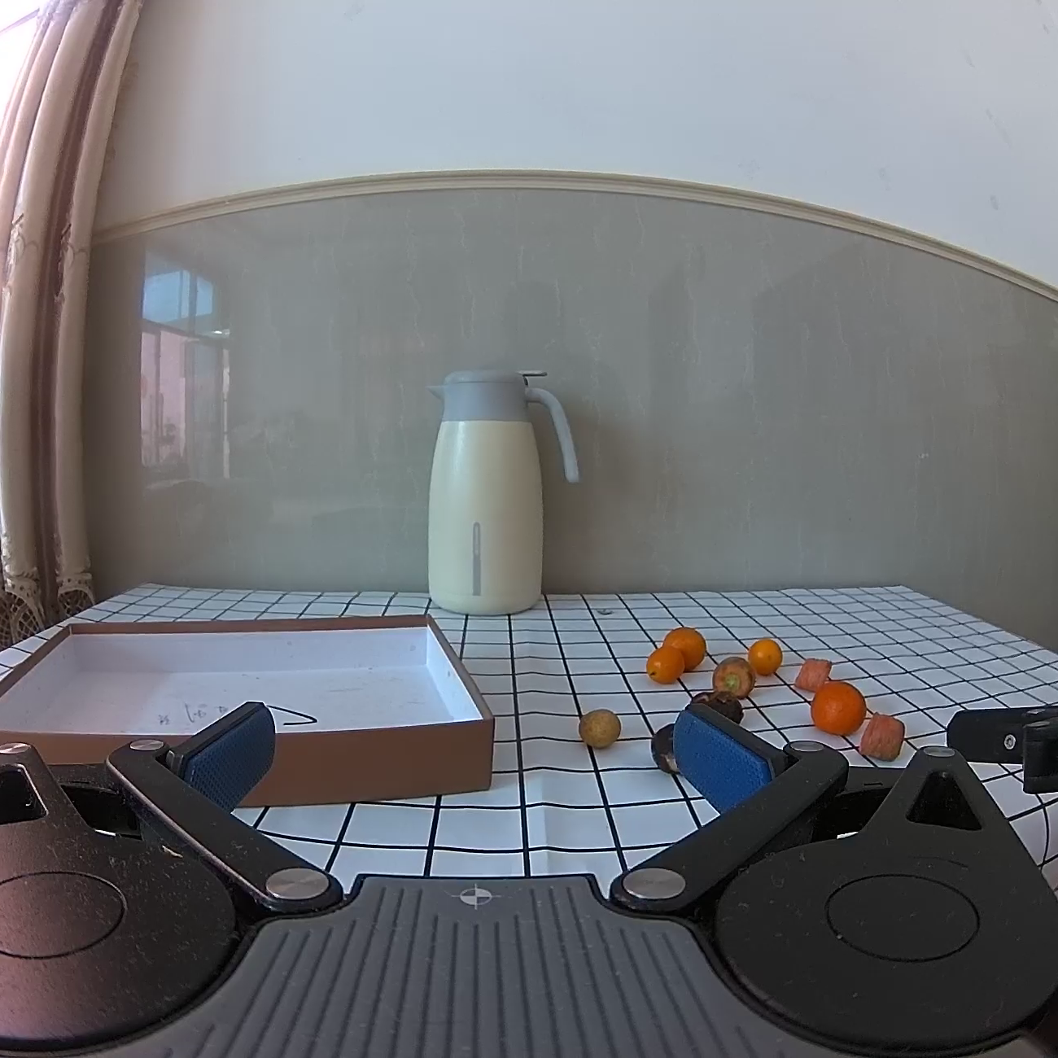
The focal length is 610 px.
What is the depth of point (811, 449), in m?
0.762
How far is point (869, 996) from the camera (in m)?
0.036
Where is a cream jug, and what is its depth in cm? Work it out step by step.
Position in the image: (487, 509)
Edges: (503, 371), (503, 614)
Span in pixels = 614 - 371 = 243 px
True span ≈ 27.2 cm
Depth = focal length · true span / span in pixels = 610 · 27.2 / 243 = 68.3 cm
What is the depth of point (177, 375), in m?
0.771
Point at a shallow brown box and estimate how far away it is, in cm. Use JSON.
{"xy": [420, 729], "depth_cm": 32.4}
